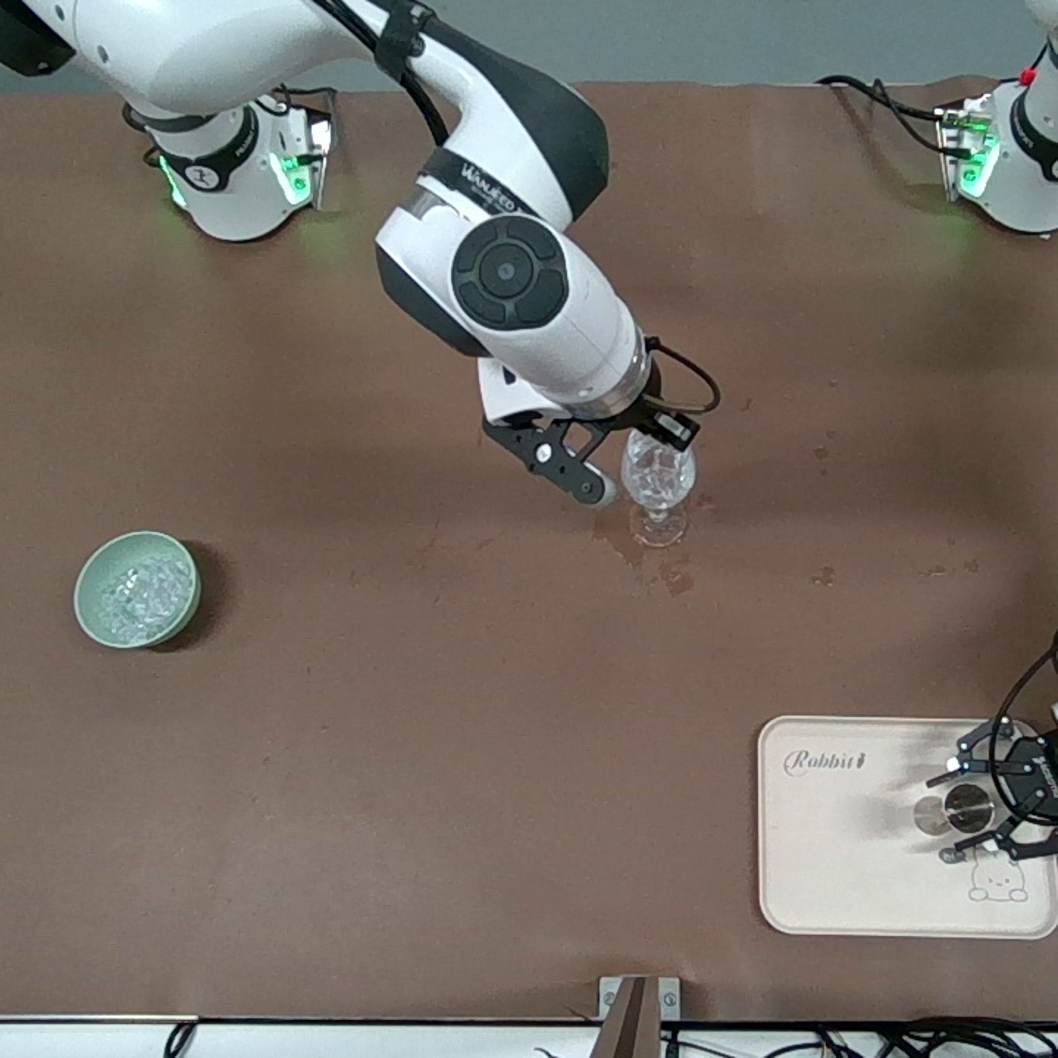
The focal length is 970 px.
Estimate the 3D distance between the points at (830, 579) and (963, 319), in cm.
39.9
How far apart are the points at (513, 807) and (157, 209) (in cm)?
93.1
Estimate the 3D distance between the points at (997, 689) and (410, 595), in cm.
66.6
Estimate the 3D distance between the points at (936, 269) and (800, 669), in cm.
56.5
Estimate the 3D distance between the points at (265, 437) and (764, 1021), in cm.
87.2
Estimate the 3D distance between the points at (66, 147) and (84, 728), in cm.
82.8
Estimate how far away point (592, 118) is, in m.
0.619
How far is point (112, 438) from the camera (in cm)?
119.9
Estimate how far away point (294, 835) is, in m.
1.026
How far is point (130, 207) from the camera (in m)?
1.316
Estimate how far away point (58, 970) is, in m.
0.983
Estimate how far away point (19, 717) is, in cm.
107.8
